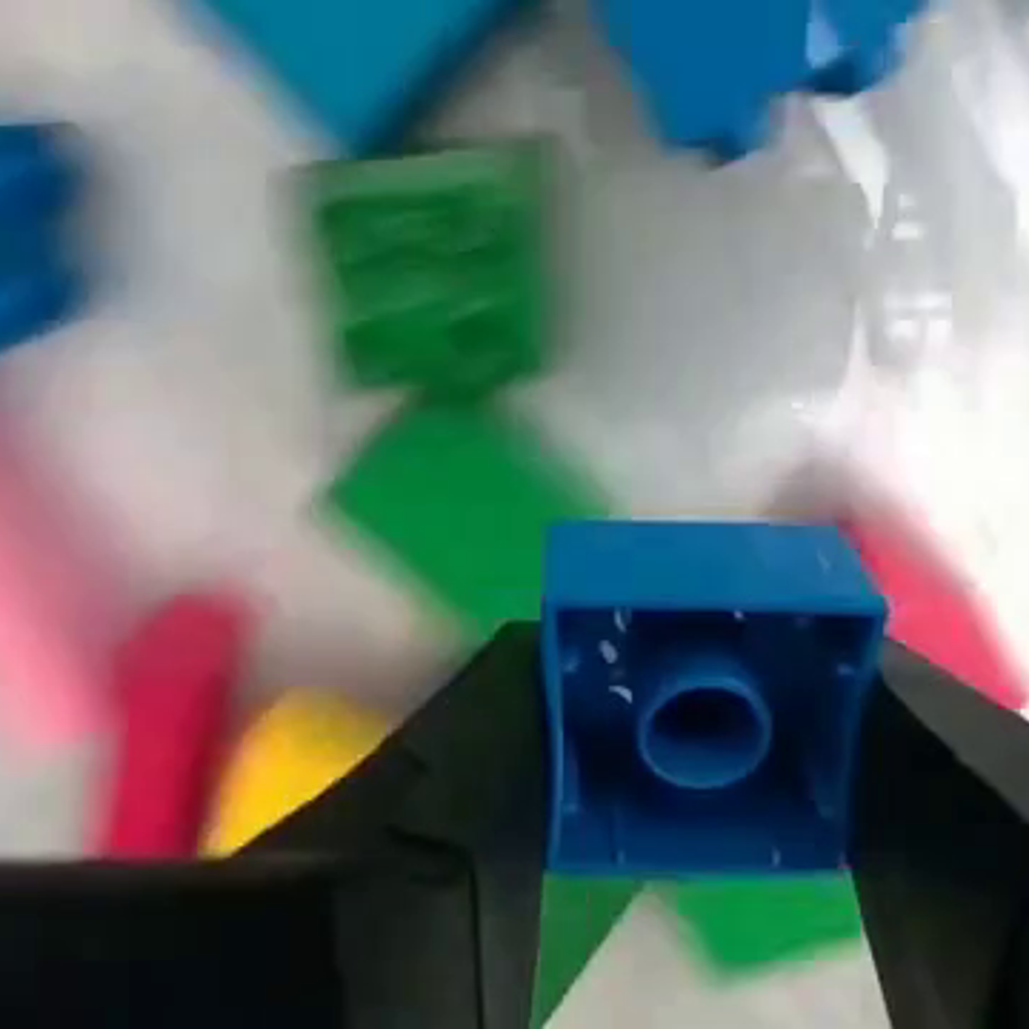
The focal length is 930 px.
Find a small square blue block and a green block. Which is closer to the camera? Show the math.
Small square blue block: at (690, 770), depth ≈ 8.7 cm
Green block: at (430, 215), depth ≈ 12.7 cm
Compare the depths: 8.7 < 12.7
Answer: small square blue block
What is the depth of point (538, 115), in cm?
13.9
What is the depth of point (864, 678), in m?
0.086
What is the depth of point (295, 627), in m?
0.182
